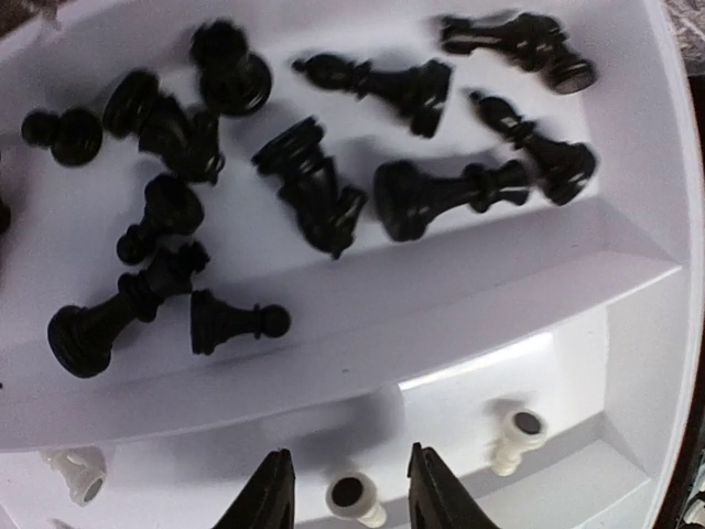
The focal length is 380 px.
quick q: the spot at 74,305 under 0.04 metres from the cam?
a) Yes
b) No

b)

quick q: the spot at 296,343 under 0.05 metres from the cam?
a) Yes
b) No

b)

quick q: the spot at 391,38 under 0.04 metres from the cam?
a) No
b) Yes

a)

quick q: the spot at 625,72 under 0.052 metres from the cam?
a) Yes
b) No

b)

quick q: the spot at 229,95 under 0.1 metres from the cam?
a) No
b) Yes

b)

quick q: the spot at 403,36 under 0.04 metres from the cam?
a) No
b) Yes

a)

